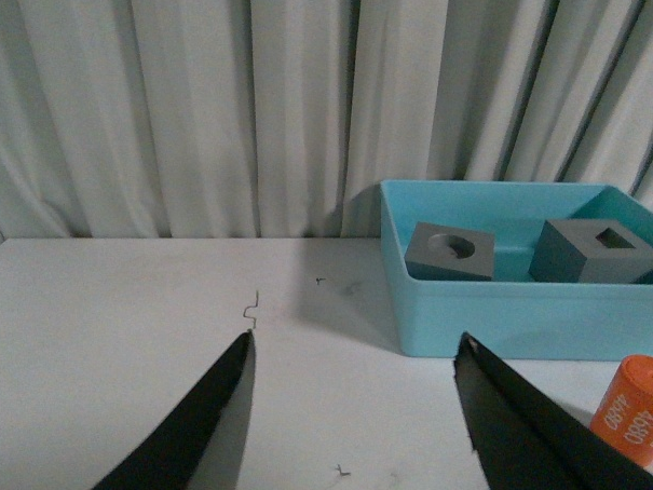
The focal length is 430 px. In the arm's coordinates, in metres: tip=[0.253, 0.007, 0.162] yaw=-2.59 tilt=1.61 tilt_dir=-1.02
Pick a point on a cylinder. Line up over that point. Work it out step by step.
Cylinder: at (628, 409)
Going straight down, the gripper lands: below the image
Gap right in the image ≈ 0.237 m
Gap up in the image ≈ 0.149 m
Image right, in the arm's axes = (cos(yaw), sin(yaw)) = (cos(-2.59), sin(-2.59)) = (-0.852, -0.524)
Image up, in the arm's axes = (-sin(yaw), cos(yaw)) = (0.524, -0.852)
Move = gap right × image right + gap up × image up = 0.237 × (-0.852, -0.524) + 0.149 × (0.524, -0.852) = (-0.124, -0.251) m
Target = tip + move = (0.253, 0.007) + (-0.124, -0.251) = (0.129, -0.244) m
Length of the move = √((-0.124)² + (-0.251)²) = 0.280 m
Lined up before the move (within 0.02 m)? 0.280 ≥ 0.02, so no
